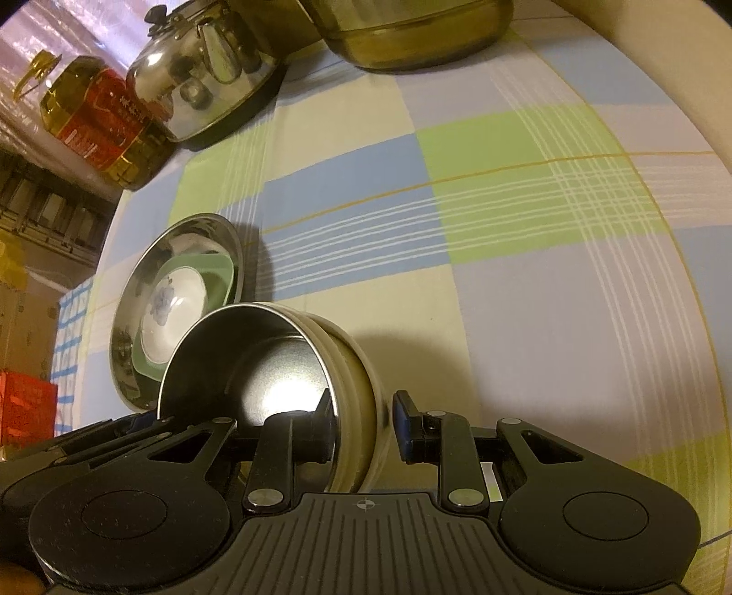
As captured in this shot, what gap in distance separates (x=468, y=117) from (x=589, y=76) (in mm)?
161

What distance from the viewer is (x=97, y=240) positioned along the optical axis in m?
1.710

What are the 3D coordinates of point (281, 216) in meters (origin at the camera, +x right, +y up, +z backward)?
(-0.080, 0.097, -0.317)

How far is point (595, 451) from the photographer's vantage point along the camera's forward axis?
0.510 feet

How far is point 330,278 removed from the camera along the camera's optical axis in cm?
26.7

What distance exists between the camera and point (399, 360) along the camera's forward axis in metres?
0.224

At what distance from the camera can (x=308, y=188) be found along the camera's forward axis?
316 millimetres

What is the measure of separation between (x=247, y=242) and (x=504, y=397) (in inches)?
10.67

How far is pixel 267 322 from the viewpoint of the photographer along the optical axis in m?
0.158

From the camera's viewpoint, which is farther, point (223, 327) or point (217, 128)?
point (217, 128)

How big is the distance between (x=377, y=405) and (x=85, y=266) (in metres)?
2.285

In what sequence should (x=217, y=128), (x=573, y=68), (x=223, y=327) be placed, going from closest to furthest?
(x=223, y=327)
(x=573, y=68)
(x=217, y=128)

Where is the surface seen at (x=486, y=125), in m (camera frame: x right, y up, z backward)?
(0.111, 0.172, -0.261)

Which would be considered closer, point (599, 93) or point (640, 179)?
point (640, 179)

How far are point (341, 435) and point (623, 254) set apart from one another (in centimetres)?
21.6

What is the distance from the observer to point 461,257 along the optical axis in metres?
0.230

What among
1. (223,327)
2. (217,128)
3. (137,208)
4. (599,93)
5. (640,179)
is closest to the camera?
(223,327)

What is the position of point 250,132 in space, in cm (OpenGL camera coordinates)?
(-15.8, 25.7, -41.1)

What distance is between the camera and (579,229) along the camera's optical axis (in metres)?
0.201

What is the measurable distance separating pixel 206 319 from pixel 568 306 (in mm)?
208

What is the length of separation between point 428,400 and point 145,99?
0.541 metres

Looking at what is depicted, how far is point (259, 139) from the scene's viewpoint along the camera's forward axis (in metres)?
0.394

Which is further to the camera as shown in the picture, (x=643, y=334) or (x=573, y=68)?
(x=573, y=68)
